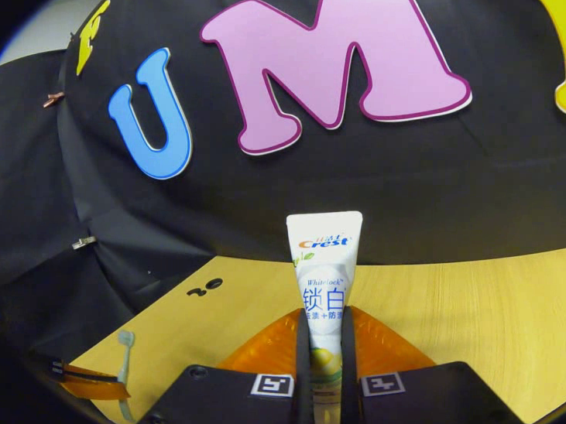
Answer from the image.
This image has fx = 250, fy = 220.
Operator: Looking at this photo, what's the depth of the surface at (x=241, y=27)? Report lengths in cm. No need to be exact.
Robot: 27 cm
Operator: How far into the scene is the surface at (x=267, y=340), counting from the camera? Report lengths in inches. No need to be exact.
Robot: 4 in
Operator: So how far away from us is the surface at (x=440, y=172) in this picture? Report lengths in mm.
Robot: 294 mm
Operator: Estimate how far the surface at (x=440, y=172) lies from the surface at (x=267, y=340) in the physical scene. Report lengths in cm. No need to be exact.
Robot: 33 cm
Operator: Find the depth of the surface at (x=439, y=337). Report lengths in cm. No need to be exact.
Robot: 26 cm
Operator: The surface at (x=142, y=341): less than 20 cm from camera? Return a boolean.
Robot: false
